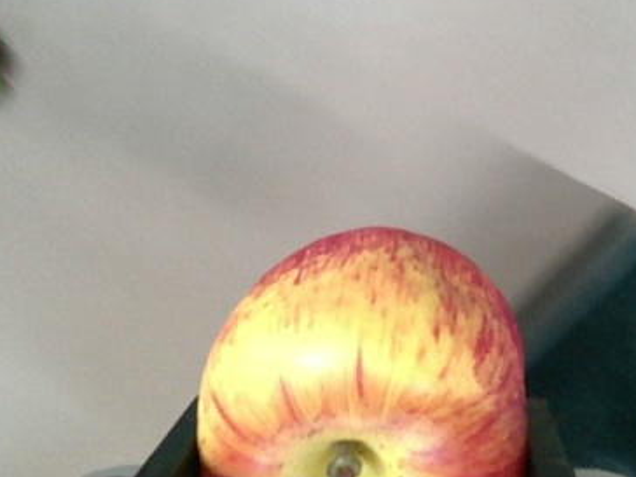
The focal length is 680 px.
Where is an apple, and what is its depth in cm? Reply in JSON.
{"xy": [362, 418], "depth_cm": 11.5}
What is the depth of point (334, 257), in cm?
13.5
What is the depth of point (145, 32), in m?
0.379
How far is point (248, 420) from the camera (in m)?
0.118
